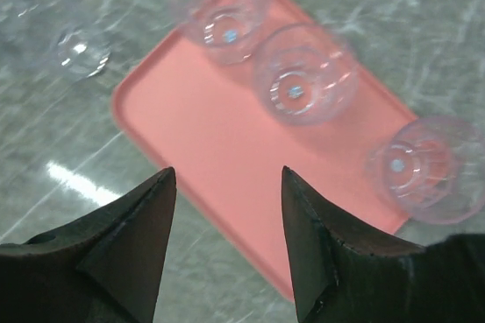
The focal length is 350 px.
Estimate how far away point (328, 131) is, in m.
0.359
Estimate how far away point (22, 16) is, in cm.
39.2
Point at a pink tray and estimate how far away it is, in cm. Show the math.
Location: (190, 109)
Edge pixels: (177, 30), (363, 220)
Size in pixels = sqrt((363 - 177)^2 + (220 - 30)^2) = 266 px
Physical size: about 28.0 cm
Distance from the camera = focal length * physical size / size in pixels = 350 * 28.0 / 266 = 36.8 cm
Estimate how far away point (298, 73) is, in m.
0.364
